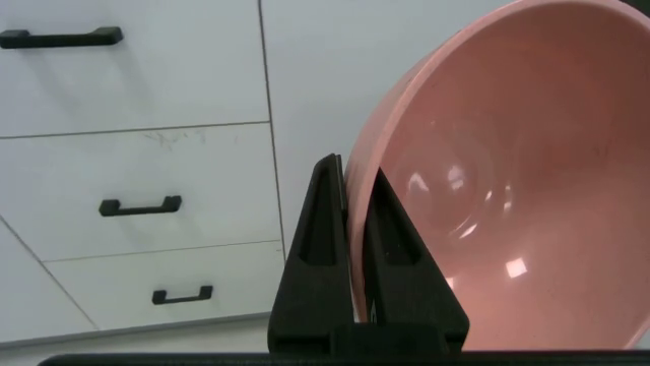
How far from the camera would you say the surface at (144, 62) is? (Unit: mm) 352 mm
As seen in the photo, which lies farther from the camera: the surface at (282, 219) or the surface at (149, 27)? the surface at (282, 219)
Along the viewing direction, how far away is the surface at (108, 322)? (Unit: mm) 637 mm
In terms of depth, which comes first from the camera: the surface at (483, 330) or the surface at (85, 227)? the surface at (483, 330)
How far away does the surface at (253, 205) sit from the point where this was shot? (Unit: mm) 492 mm
